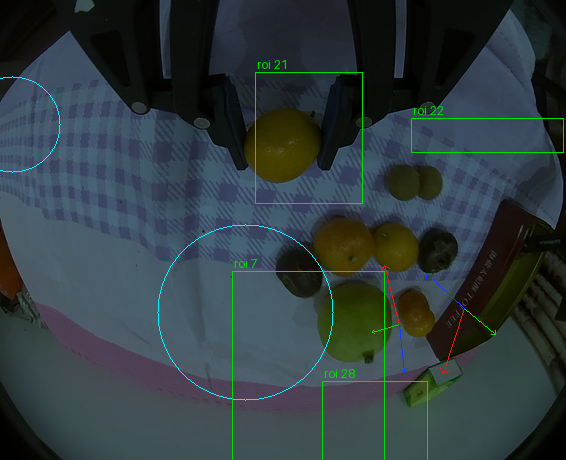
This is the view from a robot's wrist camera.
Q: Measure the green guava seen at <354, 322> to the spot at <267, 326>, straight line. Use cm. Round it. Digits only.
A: 10
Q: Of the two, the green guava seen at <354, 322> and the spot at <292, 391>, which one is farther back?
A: spot at <292, 391>
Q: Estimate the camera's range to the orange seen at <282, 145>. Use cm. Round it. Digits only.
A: 9
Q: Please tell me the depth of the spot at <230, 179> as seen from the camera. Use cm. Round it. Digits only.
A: 14
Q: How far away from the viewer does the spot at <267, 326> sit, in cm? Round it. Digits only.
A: 20
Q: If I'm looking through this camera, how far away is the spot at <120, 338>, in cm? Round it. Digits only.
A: 22
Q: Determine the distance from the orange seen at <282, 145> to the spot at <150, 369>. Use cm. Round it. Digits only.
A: 41
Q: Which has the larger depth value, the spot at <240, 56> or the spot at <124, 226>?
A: spot at <124, 226>
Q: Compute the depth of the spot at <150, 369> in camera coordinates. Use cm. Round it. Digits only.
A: 26
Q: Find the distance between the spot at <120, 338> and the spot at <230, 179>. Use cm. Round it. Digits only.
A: 31
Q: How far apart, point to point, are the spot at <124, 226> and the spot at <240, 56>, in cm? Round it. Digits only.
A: 16
